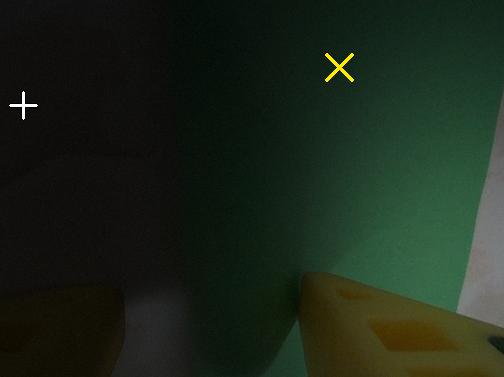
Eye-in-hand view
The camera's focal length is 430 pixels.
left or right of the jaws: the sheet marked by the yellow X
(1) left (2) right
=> 2
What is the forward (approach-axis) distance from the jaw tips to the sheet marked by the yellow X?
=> 1.4 cm
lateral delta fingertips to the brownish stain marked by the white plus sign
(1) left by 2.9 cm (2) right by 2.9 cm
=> 1
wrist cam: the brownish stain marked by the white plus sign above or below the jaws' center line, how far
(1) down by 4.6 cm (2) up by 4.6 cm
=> 2
